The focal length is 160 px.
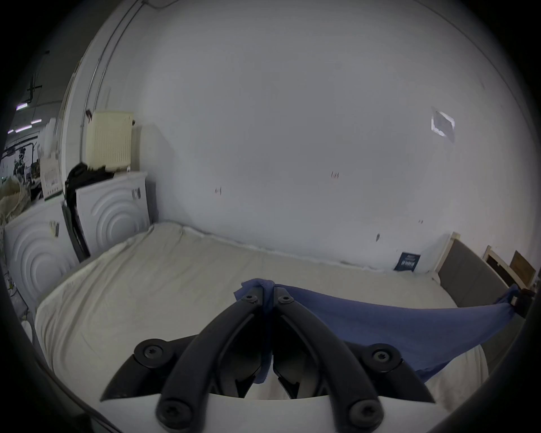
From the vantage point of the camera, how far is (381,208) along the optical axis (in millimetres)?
741

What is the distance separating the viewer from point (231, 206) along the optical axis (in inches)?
37.65

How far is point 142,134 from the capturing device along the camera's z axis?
969 mm

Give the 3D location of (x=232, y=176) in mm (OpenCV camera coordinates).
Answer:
(-219, -237, 892)

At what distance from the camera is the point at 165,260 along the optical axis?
0.618m

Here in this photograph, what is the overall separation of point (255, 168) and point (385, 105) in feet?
2.647

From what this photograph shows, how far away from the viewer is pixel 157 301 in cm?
41.8

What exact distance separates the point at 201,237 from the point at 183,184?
42.7 cm

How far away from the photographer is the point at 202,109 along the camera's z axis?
0.797m

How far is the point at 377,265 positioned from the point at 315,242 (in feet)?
1.470

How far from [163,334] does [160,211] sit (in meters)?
1.106

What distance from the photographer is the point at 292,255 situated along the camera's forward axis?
0.853 metres

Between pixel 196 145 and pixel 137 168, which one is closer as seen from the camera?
pixel 196 145

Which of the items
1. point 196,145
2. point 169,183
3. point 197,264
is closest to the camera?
point 197,264

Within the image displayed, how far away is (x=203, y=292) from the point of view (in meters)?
0.517

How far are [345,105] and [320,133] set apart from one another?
210 millimetres

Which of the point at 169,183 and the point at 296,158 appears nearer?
the point at 296,158

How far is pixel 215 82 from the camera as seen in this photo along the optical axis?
2.357 feet

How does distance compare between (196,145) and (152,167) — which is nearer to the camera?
(196,145)

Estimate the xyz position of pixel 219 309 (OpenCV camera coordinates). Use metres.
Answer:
(-0.172, 0.308, 0.461)

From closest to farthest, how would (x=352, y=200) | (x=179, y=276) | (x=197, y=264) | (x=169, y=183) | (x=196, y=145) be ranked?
(x=179, y=276), (x=197, y=264), (x=352, y=200), (x=196, y=145), (x=169, y=183)

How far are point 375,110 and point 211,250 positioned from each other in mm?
1117

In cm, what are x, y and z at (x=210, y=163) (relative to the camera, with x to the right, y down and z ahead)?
(-37.1, -33.1, 90.1)
